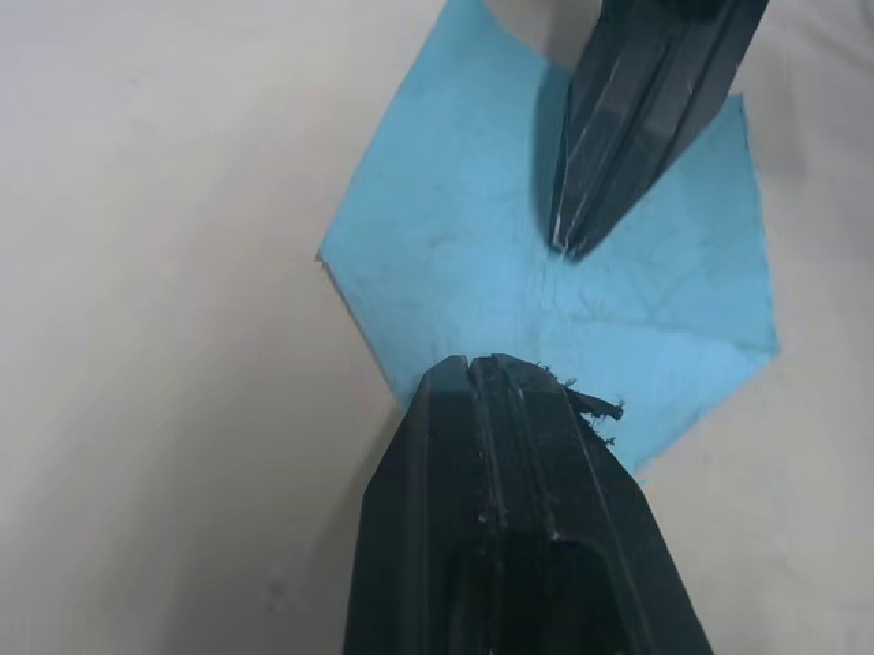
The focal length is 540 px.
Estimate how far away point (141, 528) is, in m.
0.085
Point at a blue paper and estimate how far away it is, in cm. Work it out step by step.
Position in the image: (439, 258)
Opposite edges: (359, 168), (774, 326)
Apparent span = √((774 − 359)² + (326 − 168)²) = 444 px
Actual span ≈ 9.9 cm
Distance from the camera = focal length × actual span ÷ apparent span = 540 × 9.9 ÷ 444 = 12.0 cm
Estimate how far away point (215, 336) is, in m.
0.102
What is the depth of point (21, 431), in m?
0.089
